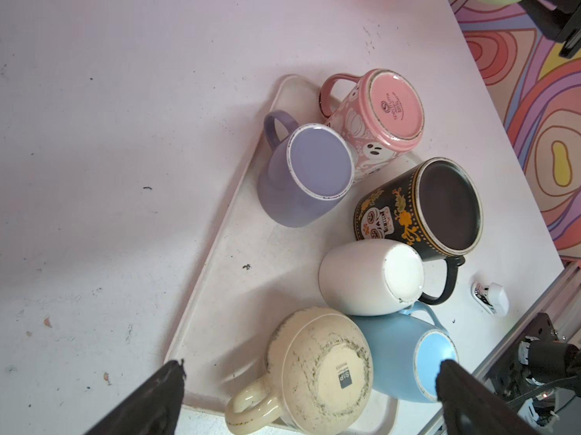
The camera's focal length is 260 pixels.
Prompt: Cropping away the upper part of the picture bit by bit, which of the black mug located at (423, 211) or the tan mug located at (314, 385) is the last to remain?
Response: The tan mug.

Prompt: If the arm reached for the image centre instead of the black mug located at (423, 211), which way would it be off from the black mug located at (423, 211), right or left?
Response: Left.

Prompt: Which way, left or right in the image, would the black mug located at (423, 211) be shoved if the tan mug located at (314, 385) were pushed straight into it?
Response: Right.

